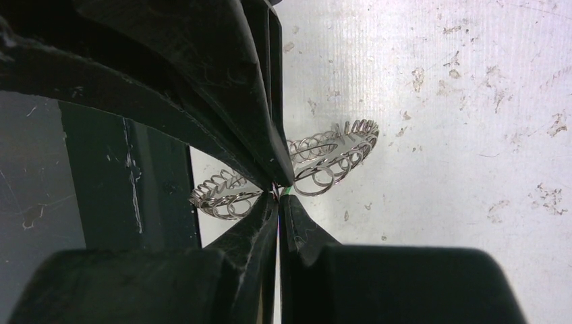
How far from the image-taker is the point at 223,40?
0.065m

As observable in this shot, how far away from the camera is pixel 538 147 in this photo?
0.269m

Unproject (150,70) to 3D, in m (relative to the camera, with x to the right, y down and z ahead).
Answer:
(-0.034, -0.023, 0.073)

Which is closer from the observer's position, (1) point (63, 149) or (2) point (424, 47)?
(2) point (424, 47)

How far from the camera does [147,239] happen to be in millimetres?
324

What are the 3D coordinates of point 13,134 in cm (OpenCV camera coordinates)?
(-29.5, -2.9, 31.7)

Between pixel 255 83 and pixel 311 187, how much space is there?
221 mm

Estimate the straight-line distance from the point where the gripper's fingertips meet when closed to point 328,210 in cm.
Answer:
16.1

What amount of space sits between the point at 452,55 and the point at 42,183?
17.49 inches

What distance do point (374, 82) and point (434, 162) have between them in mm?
96

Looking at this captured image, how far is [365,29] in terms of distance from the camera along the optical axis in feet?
0.870

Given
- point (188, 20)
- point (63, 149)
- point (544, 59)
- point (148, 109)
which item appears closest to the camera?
point (188, 20)

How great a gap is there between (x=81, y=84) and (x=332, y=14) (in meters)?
0.249

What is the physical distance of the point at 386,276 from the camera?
0.106ft

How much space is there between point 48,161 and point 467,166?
438 millimetres

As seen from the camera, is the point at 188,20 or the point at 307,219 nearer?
the point at 188,20

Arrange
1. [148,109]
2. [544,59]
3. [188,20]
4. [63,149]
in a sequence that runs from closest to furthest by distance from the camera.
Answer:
1. [188,20]
2. [148,109]
3. [544,59]
4. [63,149]

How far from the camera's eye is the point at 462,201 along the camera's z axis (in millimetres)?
285

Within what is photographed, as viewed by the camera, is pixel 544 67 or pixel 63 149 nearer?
pixel 544 67

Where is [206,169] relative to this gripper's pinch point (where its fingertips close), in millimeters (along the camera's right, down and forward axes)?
(-78, -10, 156)

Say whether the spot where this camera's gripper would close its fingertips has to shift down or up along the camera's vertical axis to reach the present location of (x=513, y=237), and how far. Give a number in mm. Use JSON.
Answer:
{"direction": "down", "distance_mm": 58}

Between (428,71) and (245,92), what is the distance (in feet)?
0.784

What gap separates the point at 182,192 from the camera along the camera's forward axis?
1.020 feet

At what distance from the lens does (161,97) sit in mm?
79

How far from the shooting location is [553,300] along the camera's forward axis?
0.294 metres

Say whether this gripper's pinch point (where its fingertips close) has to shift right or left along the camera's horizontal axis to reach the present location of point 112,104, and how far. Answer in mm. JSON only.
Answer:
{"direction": "left", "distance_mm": 42}

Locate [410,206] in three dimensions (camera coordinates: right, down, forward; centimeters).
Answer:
(12.6, 4.5, 29.1)
